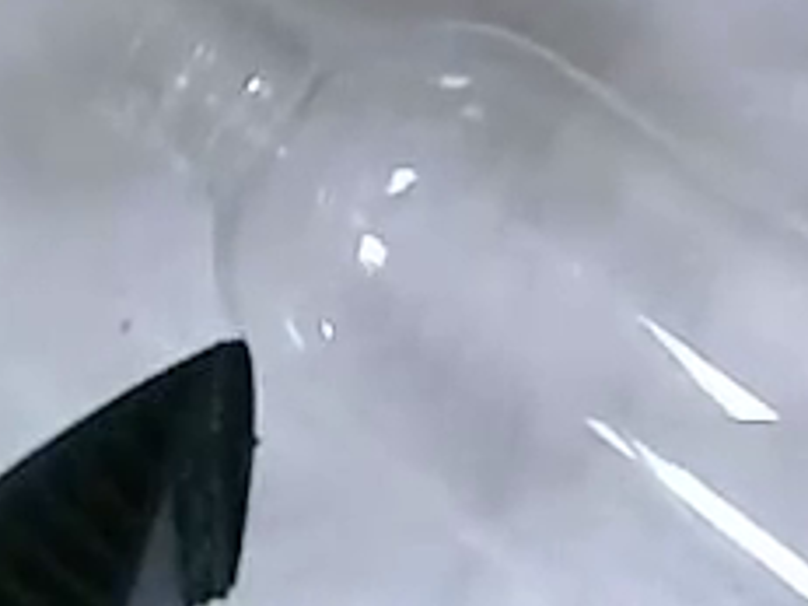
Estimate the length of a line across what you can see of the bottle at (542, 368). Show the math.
True size ≈ 4.9 cm
Edge pixels: (455, 500), (684, 156)
Apparent size = √((684 - 455)² + (500 - 156)²) = 413 px
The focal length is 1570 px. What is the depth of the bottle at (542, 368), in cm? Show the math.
Distance from the camera = focal length × true size / apparent size = 1570 × 4.9 / 413 = 18.6 cm
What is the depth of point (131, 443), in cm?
12.4
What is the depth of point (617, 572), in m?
0.19
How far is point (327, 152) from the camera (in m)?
0.19
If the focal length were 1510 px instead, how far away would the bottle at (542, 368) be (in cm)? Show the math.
Distance from the camera = focal length × true size / apparent size = 1510 × 4.9 / 413 = 17.9 cm
